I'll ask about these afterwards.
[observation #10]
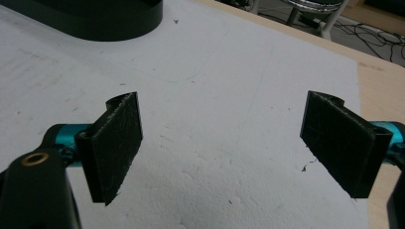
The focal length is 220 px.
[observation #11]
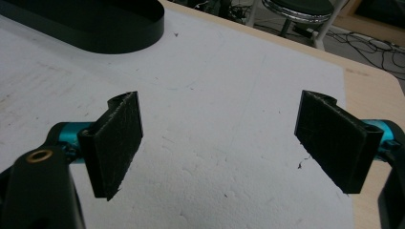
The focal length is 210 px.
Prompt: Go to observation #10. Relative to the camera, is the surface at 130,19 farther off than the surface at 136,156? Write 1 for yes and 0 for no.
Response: 1

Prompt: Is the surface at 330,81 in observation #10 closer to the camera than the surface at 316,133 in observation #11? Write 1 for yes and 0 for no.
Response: 0

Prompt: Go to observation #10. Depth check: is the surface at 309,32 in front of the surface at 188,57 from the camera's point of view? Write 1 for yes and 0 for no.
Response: 0

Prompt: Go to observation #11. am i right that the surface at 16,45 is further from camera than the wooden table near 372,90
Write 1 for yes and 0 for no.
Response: 0

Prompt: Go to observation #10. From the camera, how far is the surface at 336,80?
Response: 11.2 in

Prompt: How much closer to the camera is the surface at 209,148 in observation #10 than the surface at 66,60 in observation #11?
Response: 2.9 in

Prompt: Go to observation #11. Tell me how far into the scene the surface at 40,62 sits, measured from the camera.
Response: 10.1 in

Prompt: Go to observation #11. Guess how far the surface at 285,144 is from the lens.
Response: 8.7 in

